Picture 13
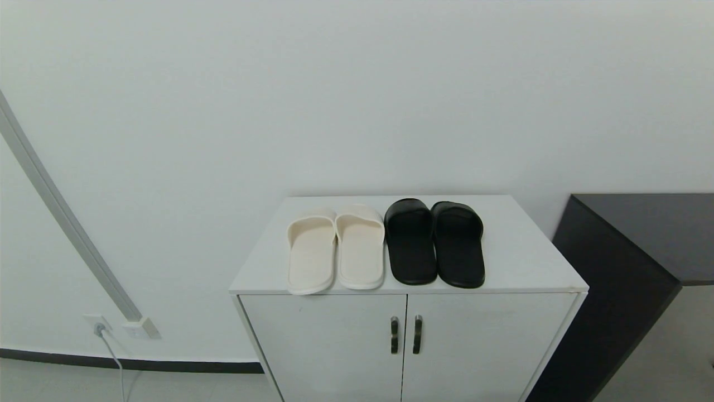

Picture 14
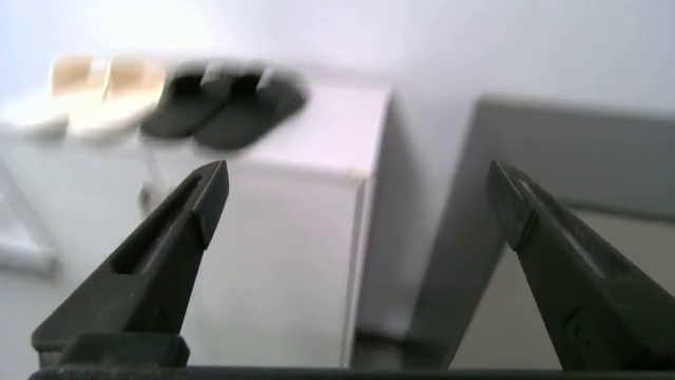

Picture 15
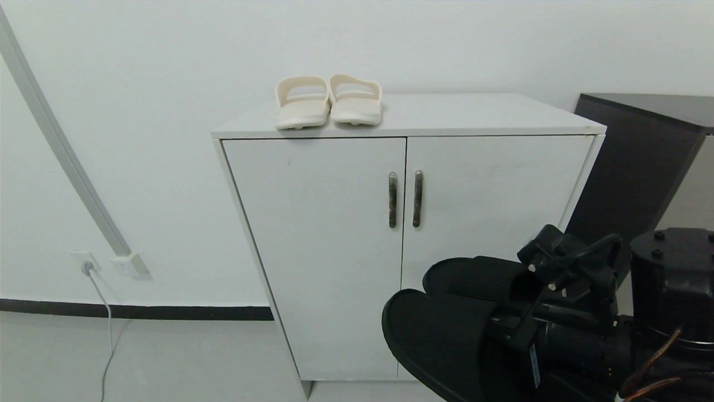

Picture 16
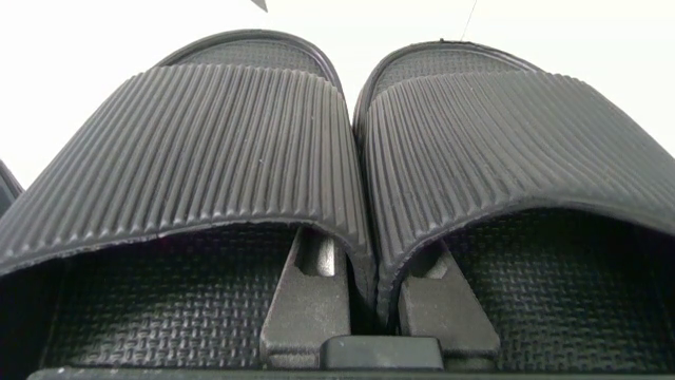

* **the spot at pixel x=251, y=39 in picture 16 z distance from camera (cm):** 17.7
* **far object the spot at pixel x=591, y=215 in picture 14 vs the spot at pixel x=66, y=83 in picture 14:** spot at pixel x=66, y=83 in picture 14
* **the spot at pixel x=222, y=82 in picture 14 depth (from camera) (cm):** 47.0
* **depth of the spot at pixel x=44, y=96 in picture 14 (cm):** 42.2
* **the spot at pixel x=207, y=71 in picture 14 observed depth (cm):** 52.1
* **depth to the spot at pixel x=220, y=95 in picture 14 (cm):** 44.7
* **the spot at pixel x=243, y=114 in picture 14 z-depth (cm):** 42.0
